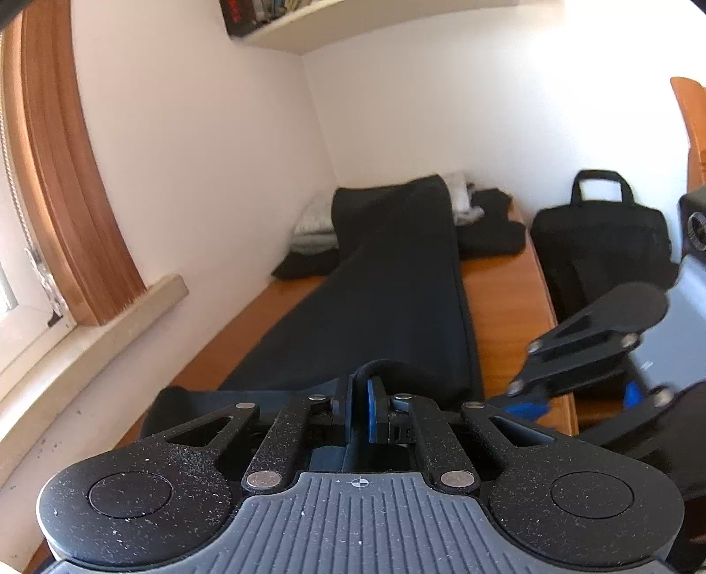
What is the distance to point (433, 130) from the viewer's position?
0.666 m

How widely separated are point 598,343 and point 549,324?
16.7 centimetres

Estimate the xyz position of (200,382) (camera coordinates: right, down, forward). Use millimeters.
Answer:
(-193, 97, 360)

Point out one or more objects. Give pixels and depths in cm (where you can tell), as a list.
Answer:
- shelf (282, 26): 44.3 cm
- wooden table (498, 300): 35.2 cm
- window sill (88, 345)
- black laptop bag (605, 238): 52.5 cm
- long dark garment (397, 282): 39.7 cm

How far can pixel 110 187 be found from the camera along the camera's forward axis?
28.9 centimetres

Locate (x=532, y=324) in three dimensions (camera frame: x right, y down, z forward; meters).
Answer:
(0.174, 0.023, 0.302)

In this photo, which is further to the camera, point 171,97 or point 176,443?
point 171,97

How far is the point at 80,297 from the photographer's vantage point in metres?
0.265

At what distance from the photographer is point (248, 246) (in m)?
0.524

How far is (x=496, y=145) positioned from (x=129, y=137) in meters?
0.696

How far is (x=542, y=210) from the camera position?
0.650m

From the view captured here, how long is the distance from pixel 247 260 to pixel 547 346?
0.471 m

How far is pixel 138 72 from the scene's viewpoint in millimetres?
295

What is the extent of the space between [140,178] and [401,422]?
41.8 centimetres

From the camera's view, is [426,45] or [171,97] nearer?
[171,97]

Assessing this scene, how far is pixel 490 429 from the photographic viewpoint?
0.246 ft

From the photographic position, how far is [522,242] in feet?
1.442

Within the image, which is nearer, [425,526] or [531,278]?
[425,526]
